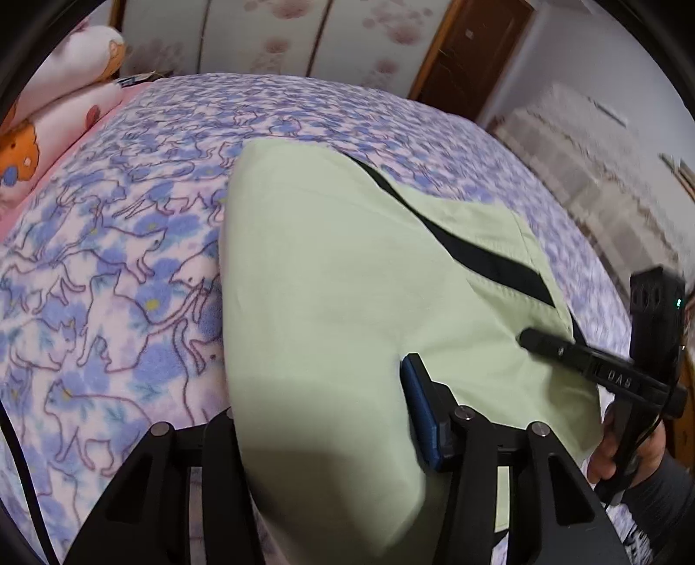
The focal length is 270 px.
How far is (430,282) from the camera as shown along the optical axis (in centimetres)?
16.1

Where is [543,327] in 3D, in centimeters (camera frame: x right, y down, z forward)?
(17.6, 2.8, 19.0)

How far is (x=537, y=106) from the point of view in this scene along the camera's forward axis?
1074 mm

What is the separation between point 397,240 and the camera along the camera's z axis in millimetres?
165

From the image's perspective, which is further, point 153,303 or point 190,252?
point 190,252

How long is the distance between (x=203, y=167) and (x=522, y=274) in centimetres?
42.7

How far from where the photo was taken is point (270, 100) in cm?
55.0

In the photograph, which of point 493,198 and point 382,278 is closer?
point 382,278

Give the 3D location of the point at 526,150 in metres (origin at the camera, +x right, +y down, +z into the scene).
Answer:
(1.091, -0.873, 1.171)

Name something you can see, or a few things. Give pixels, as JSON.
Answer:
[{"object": "large light-green garment", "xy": [347, 283]}, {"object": "brown door", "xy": [473, 52]}, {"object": "covered cabinet", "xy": [608, 173]}, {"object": "floral bed cover", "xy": [108, 260]}]

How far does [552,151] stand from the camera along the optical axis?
1010 millimetres

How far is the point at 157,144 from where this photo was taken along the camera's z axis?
0.338m

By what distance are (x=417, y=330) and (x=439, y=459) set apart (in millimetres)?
80

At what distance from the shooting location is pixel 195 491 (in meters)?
0.130

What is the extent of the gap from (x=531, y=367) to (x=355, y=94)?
95.8 centimetres

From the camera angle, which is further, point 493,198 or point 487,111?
point 487,111

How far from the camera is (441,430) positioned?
0.071 metres

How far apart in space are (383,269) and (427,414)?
8.6 cm
